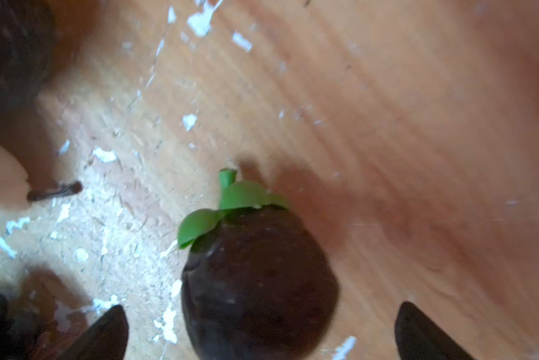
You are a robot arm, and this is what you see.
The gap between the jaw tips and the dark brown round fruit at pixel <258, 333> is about 0.8 cm.
